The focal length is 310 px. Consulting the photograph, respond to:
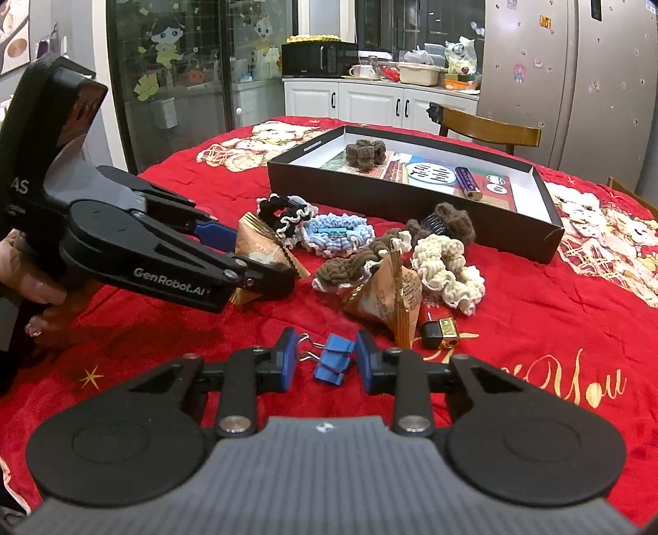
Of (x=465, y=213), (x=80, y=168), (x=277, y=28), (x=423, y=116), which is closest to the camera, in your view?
(x=80, y=168)

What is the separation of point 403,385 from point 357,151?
36.7 cm

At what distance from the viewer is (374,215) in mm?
308

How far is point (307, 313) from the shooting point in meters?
0.201

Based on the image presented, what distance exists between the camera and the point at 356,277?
0.181m

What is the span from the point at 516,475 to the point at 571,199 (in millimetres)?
505

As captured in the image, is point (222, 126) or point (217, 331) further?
point (222, 126)

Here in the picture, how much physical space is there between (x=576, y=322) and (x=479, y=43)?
2.016m

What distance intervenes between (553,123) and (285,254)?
1447 mm

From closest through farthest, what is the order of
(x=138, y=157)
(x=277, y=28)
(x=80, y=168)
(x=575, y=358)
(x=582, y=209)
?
(x=80, y=168), (x=575, y=358), (x=582, y=209), (x=138, y=157), (x=277, y=28)

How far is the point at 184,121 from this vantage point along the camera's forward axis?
5.113 feet

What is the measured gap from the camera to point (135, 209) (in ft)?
0.474

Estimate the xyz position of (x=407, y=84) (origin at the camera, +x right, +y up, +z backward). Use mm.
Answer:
(500, 1087, -1605)

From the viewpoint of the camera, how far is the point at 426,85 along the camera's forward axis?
5.215 feet

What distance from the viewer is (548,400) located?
5.4 centimetres

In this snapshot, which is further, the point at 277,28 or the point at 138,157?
the point at 277,28

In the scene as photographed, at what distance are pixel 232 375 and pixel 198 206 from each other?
30.4 centimetres

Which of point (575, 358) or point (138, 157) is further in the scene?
point (138, 157)

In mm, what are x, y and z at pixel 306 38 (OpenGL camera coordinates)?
(-137, 1548, -1702)

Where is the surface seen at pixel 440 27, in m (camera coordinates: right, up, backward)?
(0.807, 1.660, -1.581)

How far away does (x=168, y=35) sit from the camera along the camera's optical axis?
3.829 feet

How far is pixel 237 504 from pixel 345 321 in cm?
16.2

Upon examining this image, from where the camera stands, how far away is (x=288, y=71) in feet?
6.204
